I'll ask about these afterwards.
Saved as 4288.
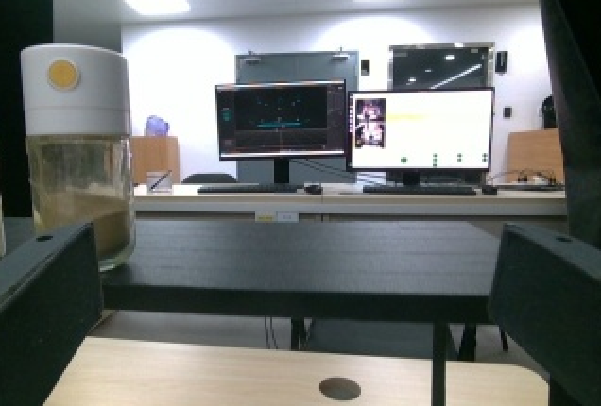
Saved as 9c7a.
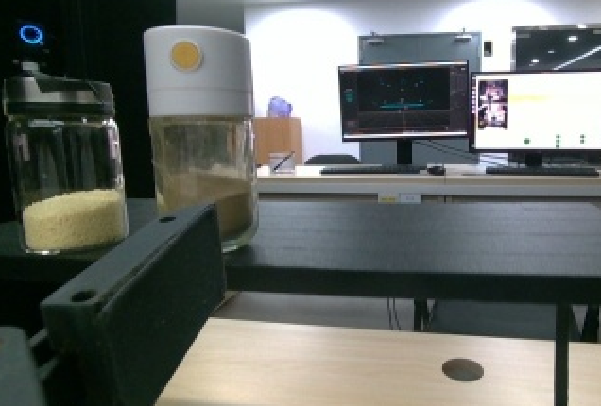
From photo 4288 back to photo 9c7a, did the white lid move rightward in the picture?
yes
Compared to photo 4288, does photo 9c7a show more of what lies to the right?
no
